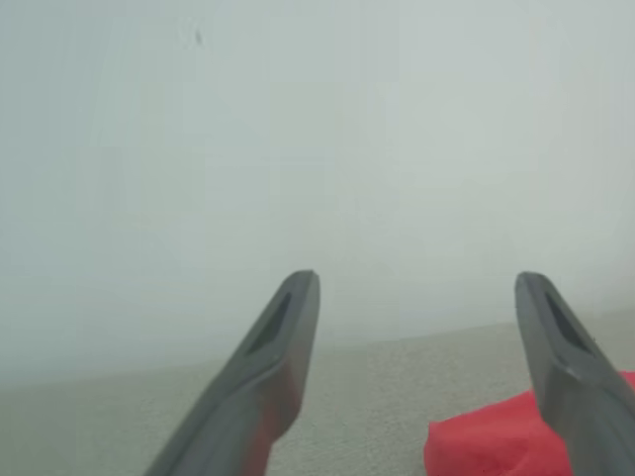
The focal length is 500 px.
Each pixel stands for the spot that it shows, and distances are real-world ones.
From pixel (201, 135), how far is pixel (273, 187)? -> About 85 millimetres, straight-line.
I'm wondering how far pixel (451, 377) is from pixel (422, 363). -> Estimated: 30 millimetres.
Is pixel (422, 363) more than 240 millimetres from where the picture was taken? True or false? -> true
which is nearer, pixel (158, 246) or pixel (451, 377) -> It's pixel (451, 377).
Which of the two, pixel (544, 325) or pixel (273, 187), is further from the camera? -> My answer is pixel (273, 187).
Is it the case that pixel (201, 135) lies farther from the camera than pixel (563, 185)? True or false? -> false
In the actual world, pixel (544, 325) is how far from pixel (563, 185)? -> 594 millimetres or so.
